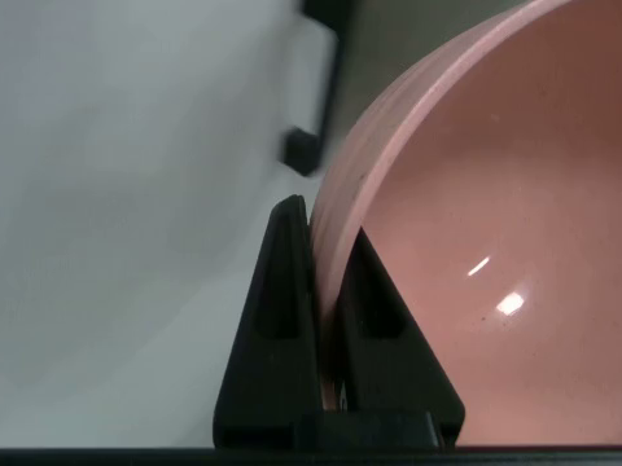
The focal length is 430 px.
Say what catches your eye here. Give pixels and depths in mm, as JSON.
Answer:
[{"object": "pink bowl", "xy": [506, 259], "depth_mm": 165}]

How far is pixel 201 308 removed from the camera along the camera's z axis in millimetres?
241

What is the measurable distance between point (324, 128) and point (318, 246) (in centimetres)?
13.5

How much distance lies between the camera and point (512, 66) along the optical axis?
0.409ft

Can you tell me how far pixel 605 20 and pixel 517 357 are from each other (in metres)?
0.113

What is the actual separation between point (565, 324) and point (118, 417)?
242mm

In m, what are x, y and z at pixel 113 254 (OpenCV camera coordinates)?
(-0.078, 0.008, 0.159)

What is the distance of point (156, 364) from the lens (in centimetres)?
24.2

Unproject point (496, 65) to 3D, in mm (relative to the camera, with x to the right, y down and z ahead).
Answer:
(53, -48, 123)

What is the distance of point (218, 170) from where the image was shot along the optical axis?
0.584 ft

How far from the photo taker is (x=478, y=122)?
14.0 cm

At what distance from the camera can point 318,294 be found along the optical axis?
0.088 m

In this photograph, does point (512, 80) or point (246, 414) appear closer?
point (246, 414)

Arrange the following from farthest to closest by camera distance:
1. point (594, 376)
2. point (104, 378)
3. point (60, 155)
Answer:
point (104, 378) → point (594, 376) → point (60, 155)

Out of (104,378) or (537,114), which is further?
(104,378)

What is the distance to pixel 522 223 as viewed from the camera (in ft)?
0.533

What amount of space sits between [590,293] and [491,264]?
1.44 inches

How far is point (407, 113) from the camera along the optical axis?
82 millimetres
